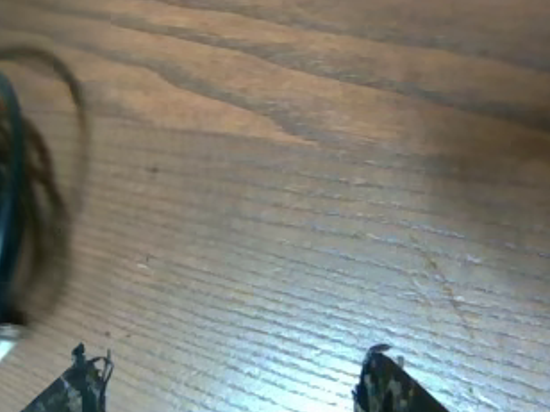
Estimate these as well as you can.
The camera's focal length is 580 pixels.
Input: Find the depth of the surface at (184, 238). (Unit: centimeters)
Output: 20.3
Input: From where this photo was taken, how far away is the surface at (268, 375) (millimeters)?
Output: 188
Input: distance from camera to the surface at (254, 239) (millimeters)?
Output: 192
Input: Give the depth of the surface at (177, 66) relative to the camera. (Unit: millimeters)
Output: 207
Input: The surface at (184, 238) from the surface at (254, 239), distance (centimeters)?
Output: 2.7
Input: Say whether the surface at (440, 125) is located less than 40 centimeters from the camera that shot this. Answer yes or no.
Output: Yes.
